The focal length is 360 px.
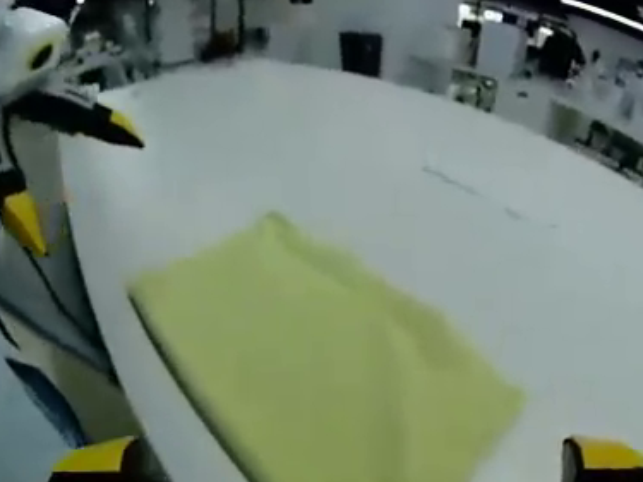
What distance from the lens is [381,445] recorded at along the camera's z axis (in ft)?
0.768

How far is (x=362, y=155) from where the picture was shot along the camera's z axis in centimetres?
68.0

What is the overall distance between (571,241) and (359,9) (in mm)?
3006

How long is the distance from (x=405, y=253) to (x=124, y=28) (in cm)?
626.9

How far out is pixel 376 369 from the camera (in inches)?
11.47

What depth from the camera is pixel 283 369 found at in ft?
0.954

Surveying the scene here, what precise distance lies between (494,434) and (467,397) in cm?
4.1

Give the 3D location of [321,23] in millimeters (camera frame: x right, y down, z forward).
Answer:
(-41, -2099, 3046)

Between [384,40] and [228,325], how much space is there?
115.45 inches

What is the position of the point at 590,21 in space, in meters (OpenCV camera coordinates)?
(4.308, -3.920, 4.008)

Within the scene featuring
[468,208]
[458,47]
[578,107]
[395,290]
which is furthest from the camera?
[458,47]

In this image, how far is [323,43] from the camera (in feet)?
10.226

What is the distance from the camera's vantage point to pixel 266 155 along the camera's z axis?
26.58 inches

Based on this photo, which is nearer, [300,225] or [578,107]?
[300,225]

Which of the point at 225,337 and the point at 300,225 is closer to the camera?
the point at 225,337

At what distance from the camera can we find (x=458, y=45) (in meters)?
2.339

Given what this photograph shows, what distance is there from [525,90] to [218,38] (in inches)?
213.21

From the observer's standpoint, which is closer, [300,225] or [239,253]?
[239,253]

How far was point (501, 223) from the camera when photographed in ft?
1.629

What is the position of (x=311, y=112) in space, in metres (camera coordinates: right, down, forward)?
(-0.031, -0.344, 0.931)

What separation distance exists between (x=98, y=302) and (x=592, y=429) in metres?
0.519

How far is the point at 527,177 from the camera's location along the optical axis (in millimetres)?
655

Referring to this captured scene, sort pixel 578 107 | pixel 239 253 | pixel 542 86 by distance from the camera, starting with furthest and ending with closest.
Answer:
1. pixel 542 86
2. pixel 578 107
3. pixel 239 253
